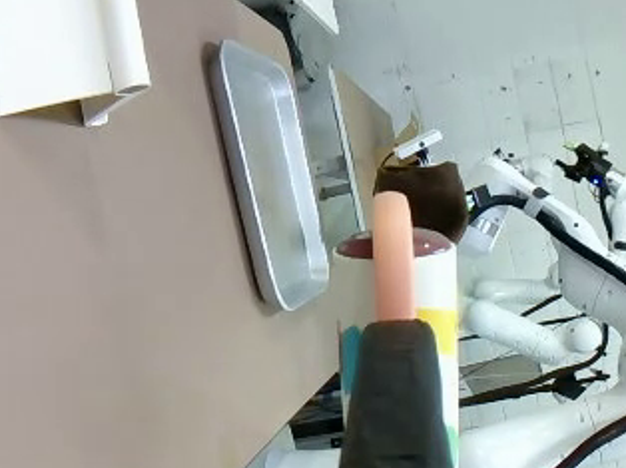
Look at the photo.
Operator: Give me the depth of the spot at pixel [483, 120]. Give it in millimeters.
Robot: 4031 mm
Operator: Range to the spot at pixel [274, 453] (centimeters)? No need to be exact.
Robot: 114 cm
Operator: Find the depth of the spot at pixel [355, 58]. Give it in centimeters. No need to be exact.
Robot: 424 cm
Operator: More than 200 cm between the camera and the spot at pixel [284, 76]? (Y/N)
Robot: N
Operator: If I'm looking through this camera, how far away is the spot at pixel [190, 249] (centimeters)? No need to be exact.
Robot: 74 cm
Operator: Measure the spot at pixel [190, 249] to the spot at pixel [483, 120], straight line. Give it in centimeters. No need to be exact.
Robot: 354 cm
